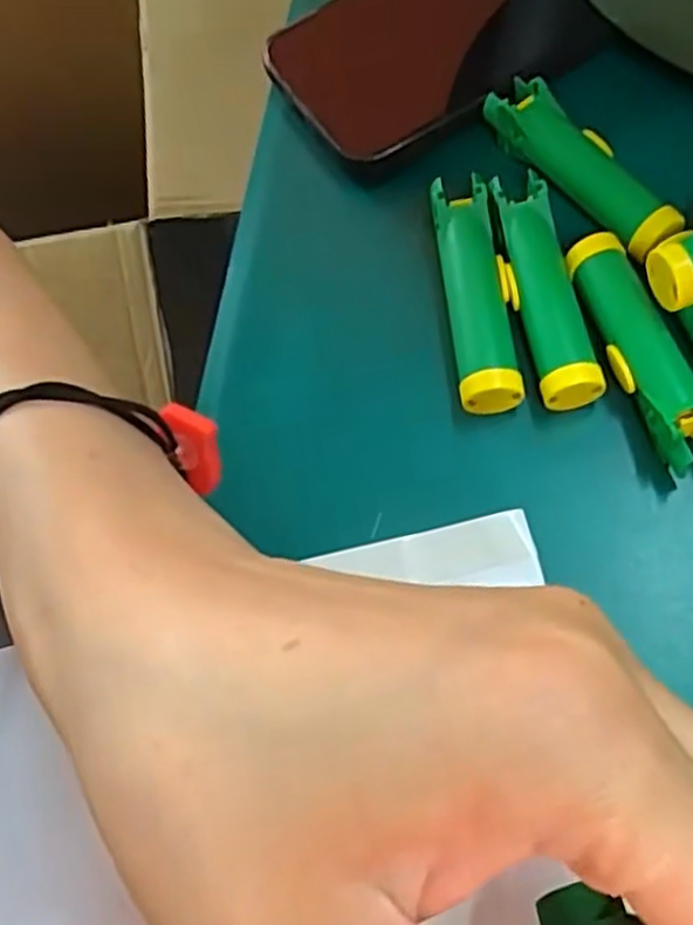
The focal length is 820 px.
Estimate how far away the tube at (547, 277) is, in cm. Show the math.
Edges: (497, 177), (565, 411)
Actual size ≈ 7.9 cm
Size in pixels = sqrt((565 - 497)^2 + (411 - 177)^2) = 244 px
Distance = focal length * actual size / size in pixels = 820 * 7.9 / 244 = 26.5 cm
